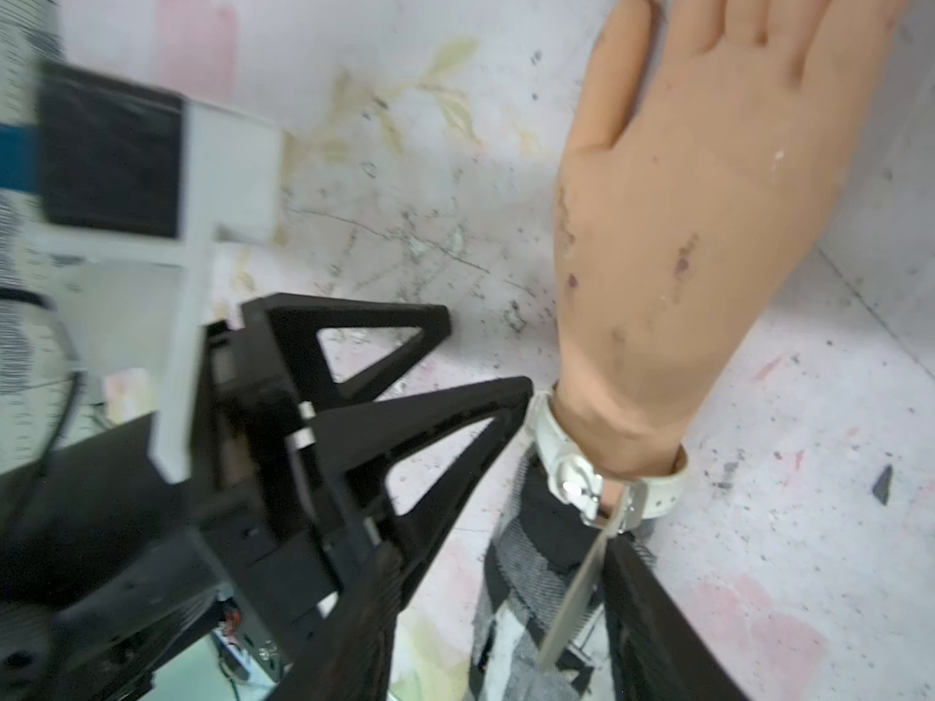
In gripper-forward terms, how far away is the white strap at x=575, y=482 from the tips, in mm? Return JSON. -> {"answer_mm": 40}
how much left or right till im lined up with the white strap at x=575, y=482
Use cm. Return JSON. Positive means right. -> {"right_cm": 2.5}
